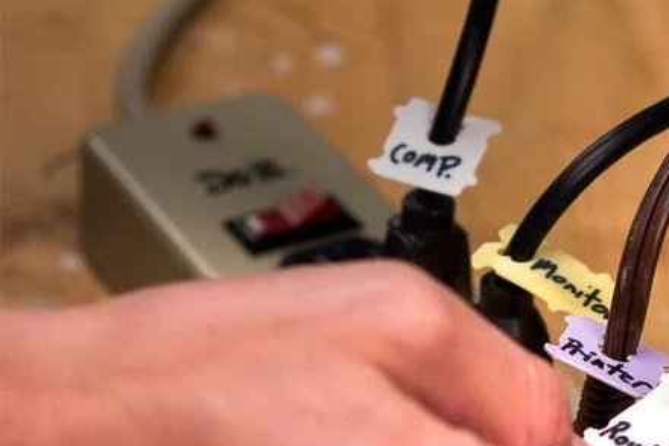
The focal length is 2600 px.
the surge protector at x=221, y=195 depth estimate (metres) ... 0.592
